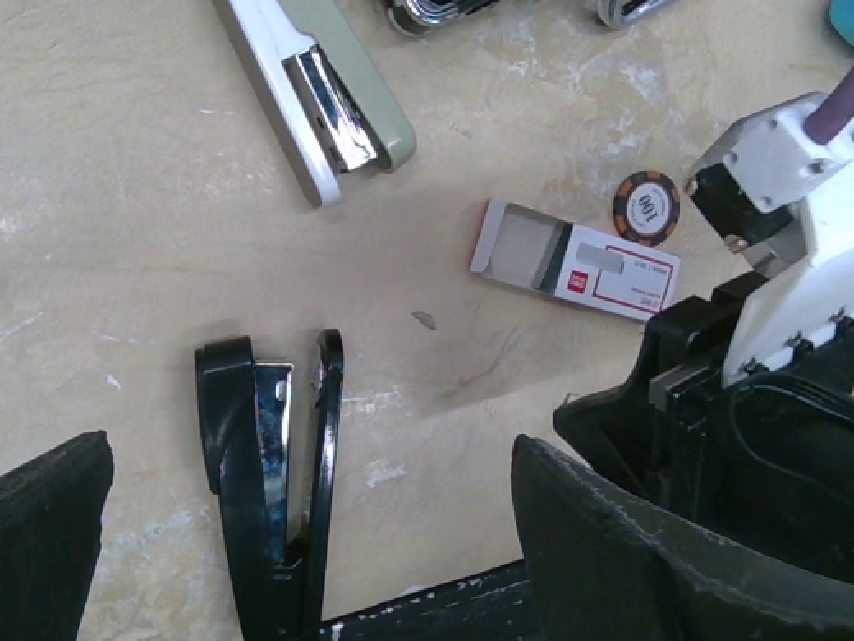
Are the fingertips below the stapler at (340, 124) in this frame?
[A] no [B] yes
B
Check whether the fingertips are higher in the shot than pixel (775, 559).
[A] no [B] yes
B
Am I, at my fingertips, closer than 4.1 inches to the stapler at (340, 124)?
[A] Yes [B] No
B
